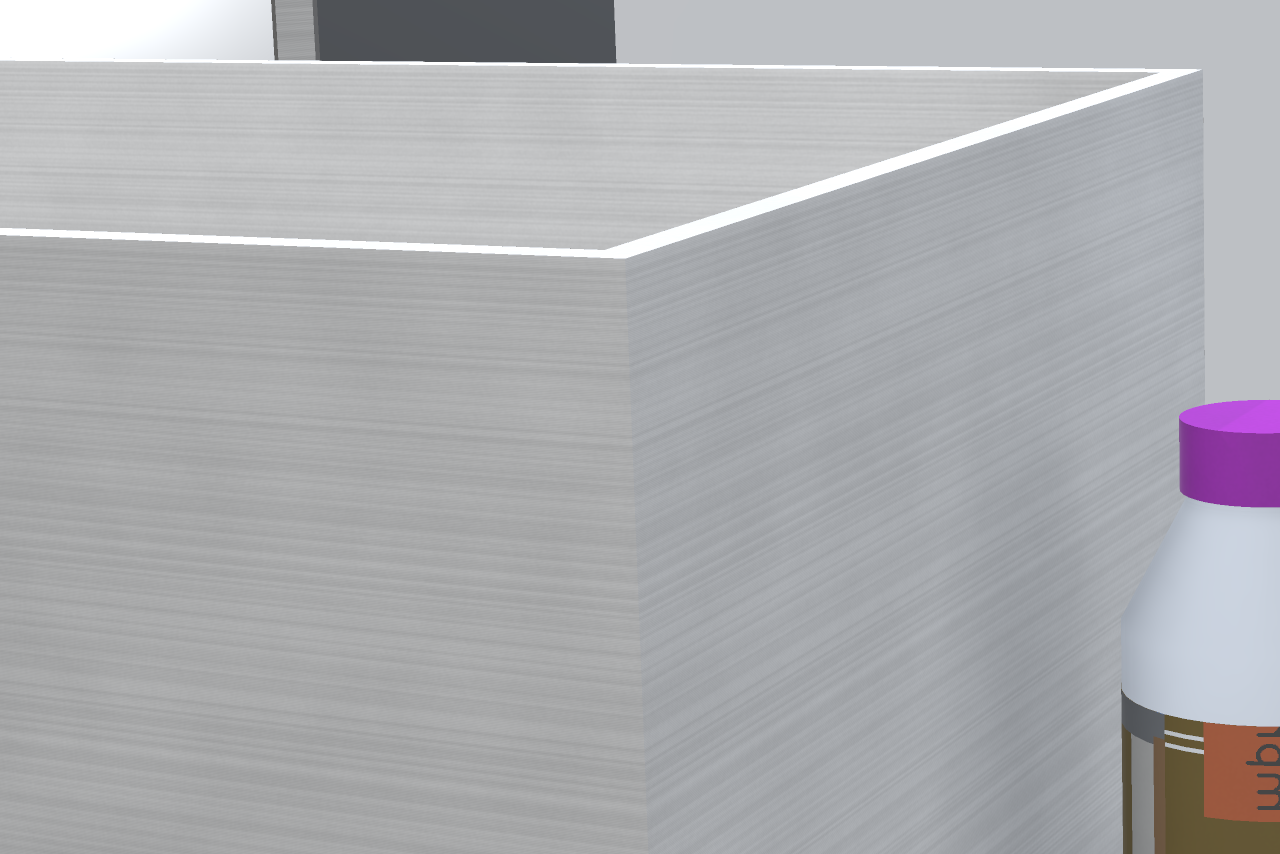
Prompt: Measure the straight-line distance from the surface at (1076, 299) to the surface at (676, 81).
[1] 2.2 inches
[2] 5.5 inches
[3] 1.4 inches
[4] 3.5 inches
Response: 2

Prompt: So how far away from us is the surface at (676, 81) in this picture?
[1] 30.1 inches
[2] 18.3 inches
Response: 1

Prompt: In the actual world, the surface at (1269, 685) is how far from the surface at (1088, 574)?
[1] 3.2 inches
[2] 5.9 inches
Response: 1

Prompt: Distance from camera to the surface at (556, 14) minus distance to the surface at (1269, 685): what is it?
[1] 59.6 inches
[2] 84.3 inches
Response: 1

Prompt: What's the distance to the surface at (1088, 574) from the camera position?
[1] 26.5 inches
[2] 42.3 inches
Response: 1

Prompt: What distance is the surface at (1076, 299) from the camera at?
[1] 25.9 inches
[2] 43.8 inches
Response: 1

